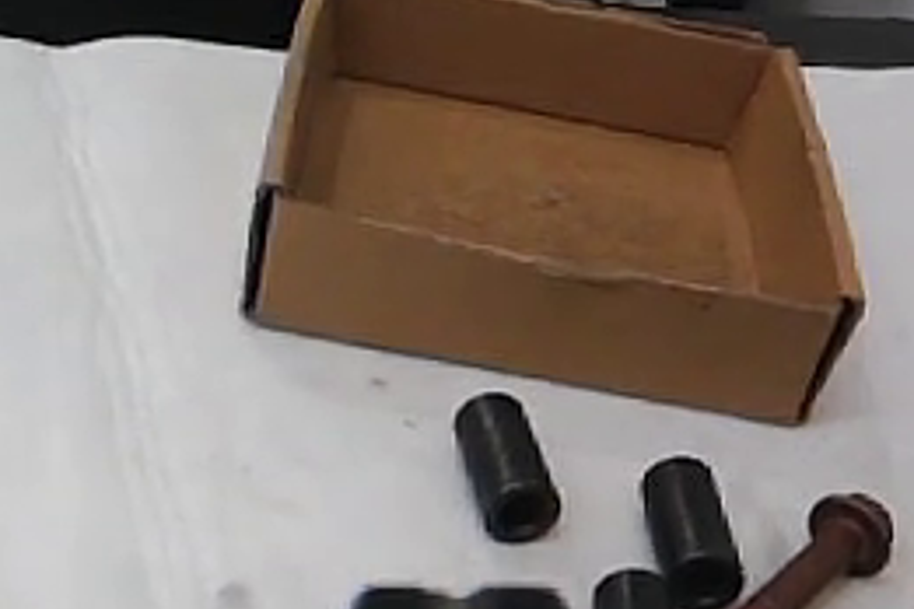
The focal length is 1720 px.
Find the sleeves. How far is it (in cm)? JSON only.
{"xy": [516, 463], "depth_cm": 38.8}
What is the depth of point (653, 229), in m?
0.523
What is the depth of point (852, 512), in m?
0.400
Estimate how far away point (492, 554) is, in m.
0.383
